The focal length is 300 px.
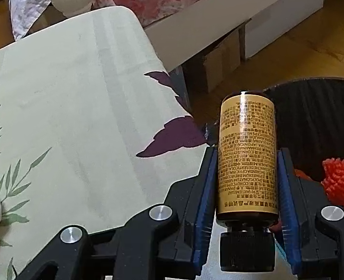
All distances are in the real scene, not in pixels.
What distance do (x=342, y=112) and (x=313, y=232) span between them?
27.9 centimetres

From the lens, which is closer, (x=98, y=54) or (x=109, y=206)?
(x=109, y=206)

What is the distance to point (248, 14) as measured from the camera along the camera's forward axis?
92.1 cm

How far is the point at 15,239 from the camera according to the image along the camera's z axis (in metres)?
0.170

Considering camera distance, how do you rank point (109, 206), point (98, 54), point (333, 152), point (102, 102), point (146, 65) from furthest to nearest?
1. point (333, 152)
2. point (98, 54)
3. point (146, 65)
4. point (102, 102)
5. point (109, 206)

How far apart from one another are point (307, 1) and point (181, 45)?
829 millimetres

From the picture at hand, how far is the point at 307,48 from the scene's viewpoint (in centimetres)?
114.7

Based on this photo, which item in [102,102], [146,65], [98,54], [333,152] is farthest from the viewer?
[333,152]

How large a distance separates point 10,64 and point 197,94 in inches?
33.26

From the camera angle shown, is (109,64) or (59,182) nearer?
(59,182)

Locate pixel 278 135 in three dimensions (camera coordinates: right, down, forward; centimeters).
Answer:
(11.4, -0.4, 30.6)

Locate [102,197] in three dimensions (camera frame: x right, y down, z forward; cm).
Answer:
(-4.4, 3.7, 18.1)

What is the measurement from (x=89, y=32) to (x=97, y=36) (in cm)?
1.5

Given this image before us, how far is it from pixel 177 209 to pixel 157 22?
0.678m

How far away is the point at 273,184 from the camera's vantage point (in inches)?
3.90

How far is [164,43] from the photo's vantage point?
0.754m

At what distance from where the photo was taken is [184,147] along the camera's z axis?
0.640 feet

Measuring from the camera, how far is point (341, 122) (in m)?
0.298

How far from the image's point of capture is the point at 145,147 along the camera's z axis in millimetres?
200

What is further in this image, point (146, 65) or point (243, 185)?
point (146, 65)

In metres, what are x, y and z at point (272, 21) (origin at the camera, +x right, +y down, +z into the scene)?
(0.401, -0.484, 1.097)

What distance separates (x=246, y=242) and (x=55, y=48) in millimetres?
279

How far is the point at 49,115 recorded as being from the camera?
0.764 feet
